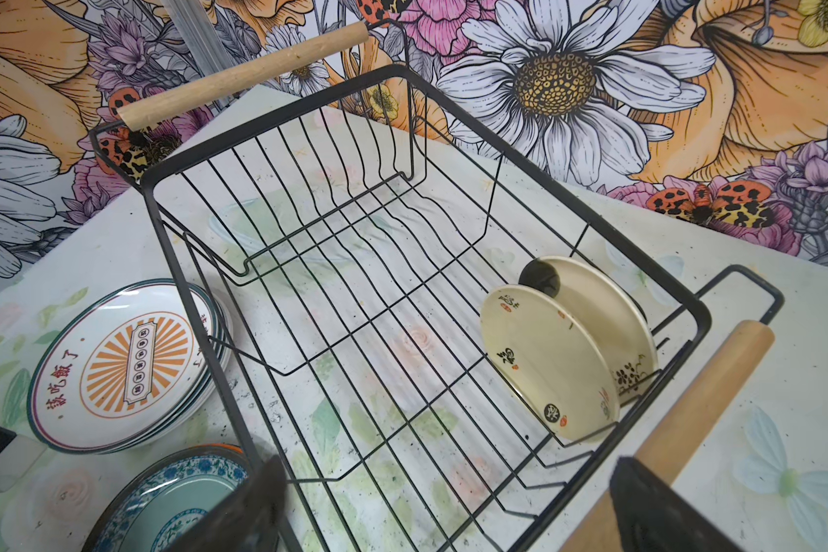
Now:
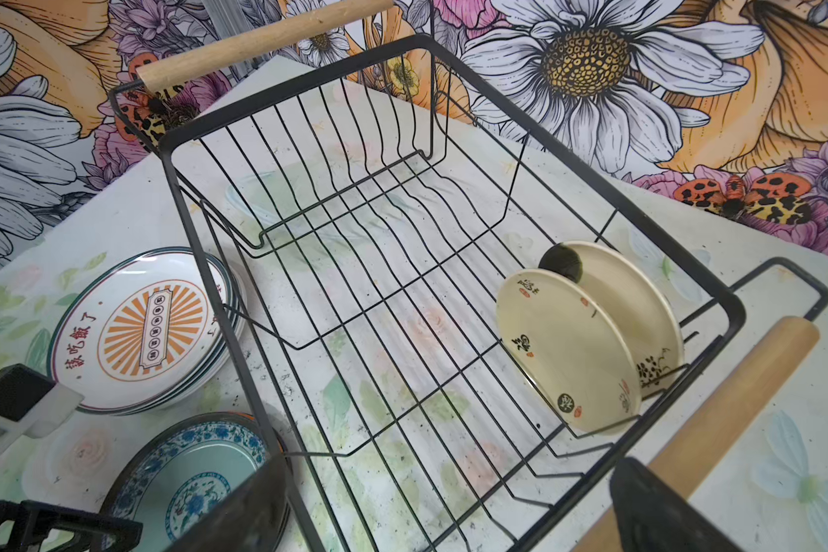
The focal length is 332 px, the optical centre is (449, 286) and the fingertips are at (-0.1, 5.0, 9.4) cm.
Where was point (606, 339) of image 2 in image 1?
[584, 350]
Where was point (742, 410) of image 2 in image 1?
[706, 412]
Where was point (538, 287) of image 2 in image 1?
[518, 301]
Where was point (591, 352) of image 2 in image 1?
[571, 363]
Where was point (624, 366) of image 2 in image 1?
[602, 375]
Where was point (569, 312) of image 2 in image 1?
[548, 325]
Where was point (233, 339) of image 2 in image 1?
[218, 370]
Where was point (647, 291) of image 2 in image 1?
[620, 301]
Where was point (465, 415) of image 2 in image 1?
[454, 431]
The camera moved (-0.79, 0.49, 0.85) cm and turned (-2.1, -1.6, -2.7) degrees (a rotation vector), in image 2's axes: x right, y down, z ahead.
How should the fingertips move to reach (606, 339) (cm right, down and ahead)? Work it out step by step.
In image 1: (584, 350)
Lens distortion: small
Without the rotation = (584, 350) rotated by (2.1, 1.6, 2.7) degrees = (591, 345)
Parallax in x = 591 - 606 = -15 px
Pixels from centre = 591 - 449 = 142 px
Depth = (focal length * move right - pixels from centre * move ahead) / parallax = (332 * (-0.79) - 142 * 0.85) / (-15) = (-262.28 - 120.7) / (-15) = -382.98 / (-15) = 25.5 cm
Right of the camera ~ 12.1 cm
Down from the camera ~ 3.8 cm
Offset = (right, down, depth) - fingertips = (12.1, 3.8, 25.5) - (-0.1, 5.0, 9.4) = (12.2, -1.2, 16.1) cm
Is that point where the fingertips would close? no
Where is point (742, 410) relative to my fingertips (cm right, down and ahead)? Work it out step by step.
In image 1: (706, 412)
Lens distortion: small
Without the rotation = (706, 412) rotated by (2.1, 1.6, 2.7) degrees = (711, 413)
Parallax in x = 711 - 742 = -31 px
Pixels from centre = 711 - 449 = 262 px
Depth = (focal length * move right - pixels from centre * move ahead) / parallax = (332 * (-0.79) - 262 * 0.85) / (-31) = (-262.28 - 222.7) / (-31) = -484.98 / (-31) = 15.6 cm
Right of the camera ~ 13.8 cm
Down from the camera ~ 5.4 cm
Offset = (right, down, depth) - fingertips = (13.8, 5.4, 15.6) - (-0.1, 5.0, 9.4) = (13.9, 0.4, 6.2) cm
Is that point where the fingertips would close? no
